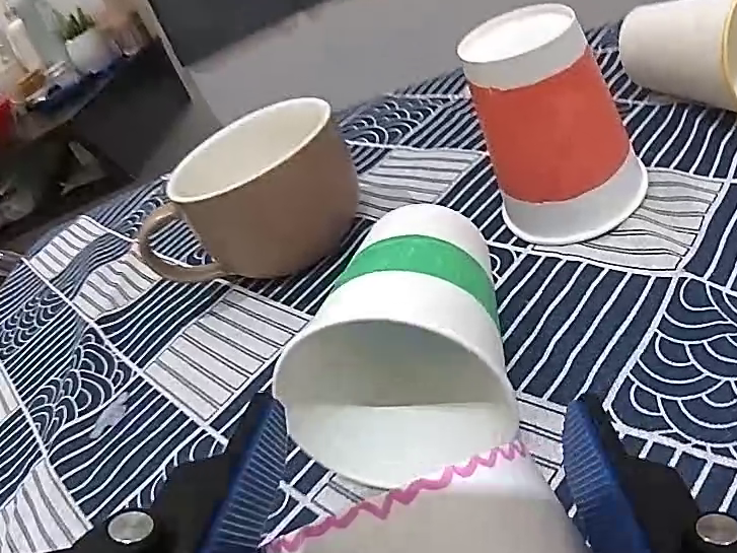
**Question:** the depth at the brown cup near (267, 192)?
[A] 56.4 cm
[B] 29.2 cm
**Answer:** [B]

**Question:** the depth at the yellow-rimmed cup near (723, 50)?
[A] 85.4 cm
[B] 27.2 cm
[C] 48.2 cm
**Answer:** [B]

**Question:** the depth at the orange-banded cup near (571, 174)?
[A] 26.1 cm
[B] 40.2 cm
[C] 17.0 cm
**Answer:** [A]

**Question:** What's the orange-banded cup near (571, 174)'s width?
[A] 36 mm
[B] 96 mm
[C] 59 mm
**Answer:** [C]

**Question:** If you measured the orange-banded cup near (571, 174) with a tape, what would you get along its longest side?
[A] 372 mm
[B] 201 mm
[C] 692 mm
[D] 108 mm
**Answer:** [D]

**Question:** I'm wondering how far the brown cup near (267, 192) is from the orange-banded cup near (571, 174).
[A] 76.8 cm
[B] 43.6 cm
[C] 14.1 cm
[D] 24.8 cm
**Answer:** [C]

